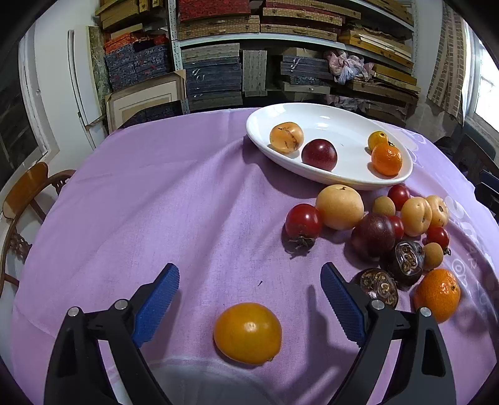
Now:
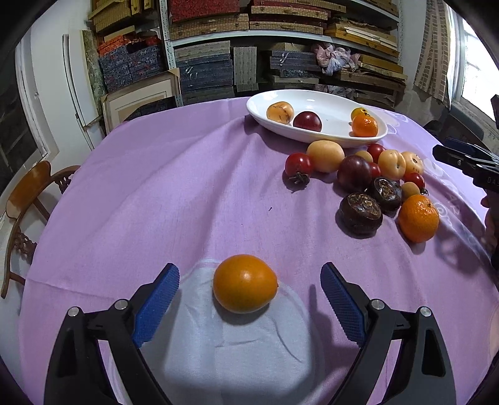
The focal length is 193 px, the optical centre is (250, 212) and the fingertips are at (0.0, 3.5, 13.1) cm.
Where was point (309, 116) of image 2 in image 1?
[322, 146]
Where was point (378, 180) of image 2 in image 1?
[400, 246]
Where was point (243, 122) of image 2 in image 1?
[241, 146]
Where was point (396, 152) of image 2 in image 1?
[423, 201]
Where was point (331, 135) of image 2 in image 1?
[348, 176]
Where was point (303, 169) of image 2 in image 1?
[308, 230]
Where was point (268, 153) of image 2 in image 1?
[268, 192]
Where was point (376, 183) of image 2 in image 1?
[398, 250]
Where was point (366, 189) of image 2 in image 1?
[384, 259]
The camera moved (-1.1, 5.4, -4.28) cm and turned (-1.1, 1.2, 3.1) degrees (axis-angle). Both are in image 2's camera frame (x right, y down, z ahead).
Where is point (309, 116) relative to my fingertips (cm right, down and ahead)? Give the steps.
Match in image 1: (322, 146)
Lens distortion: too large to triangulate
Depth ≈ 23.3 cm
Right of the camera ≈ 8.1 cm
Down from the camera ≈ -13.4 cm
From the fingertips = (right, down, depth) − fingertips = (8.1, -13.4, 23.3) − (0.0, 3.5, 13.1) = (8.1, -16.9, 10.2) cm
Between the fingers? no
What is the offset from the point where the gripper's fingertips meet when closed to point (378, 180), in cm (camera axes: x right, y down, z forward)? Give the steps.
Match in image 1: (400, 246)
Lens distortion: too large to triangulate
Depth ≈ 17.6 cm
Right of the camera ≈ 14.0 cm
Down from the camera ≈ -3.5 cm
From the fingertips = (right, down, depth) − fingertips = (14.0, -3.5, 17.6) − (0.0, 3.5, 13.1) = (14.0, -7.0, 4.5) cm
Between the fingers? no
